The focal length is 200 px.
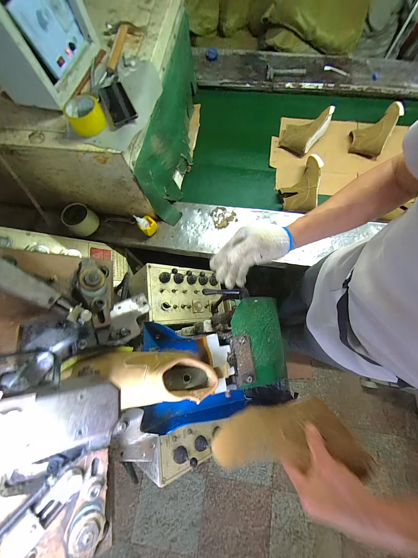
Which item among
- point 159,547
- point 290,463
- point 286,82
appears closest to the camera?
point 290,463

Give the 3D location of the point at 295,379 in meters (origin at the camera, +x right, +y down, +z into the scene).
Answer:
(0.573, 0.662, 1.342)

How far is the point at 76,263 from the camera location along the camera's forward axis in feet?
1.230

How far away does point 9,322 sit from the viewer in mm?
301

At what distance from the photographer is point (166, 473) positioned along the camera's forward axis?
57.7cm

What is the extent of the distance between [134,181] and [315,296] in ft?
2.167

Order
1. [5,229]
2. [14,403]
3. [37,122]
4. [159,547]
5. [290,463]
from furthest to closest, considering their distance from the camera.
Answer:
[159,547] → [5,229] → [37,122] → [290,463] → [14,403]

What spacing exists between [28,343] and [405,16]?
2.594 meters

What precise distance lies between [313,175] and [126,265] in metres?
0.925

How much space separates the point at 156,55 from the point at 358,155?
3.168ft

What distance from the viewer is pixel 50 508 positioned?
253 mm

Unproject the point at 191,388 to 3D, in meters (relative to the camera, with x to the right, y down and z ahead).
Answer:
(-0.030, 0.187, 0.347)

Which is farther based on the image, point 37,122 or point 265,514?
point 265,514

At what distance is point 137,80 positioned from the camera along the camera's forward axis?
2.157 ft

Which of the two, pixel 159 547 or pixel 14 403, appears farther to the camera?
pixel 159 547

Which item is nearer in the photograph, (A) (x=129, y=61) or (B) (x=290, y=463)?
(B) (x=290, y=463)

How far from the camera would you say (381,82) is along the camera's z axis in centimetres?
102.9

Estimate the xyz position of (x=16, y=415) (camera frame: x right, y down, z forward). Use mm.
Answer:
(-154, 110, 163)

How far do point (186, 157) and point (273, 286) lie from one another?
0.911 meters

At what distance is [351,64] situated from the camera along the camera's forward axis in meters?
1.045

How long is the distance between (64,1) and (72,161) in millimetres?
425

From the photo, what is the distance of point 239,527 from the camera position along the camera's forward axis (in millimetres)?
1158

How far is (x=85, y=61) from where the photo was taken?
646 millimetres
